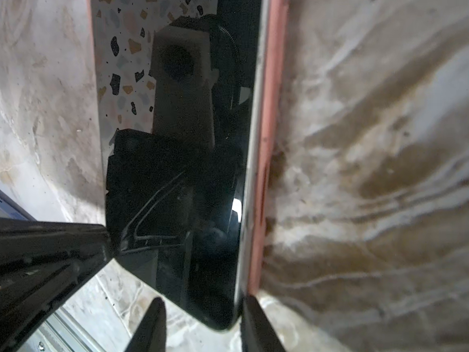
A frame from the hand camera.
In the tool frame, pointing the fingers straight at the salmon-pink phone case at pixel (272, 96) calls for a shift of 21 millimeters right and 66 millimeters up.
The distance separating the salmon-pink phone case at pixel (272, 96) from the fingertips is 71 millimeters.
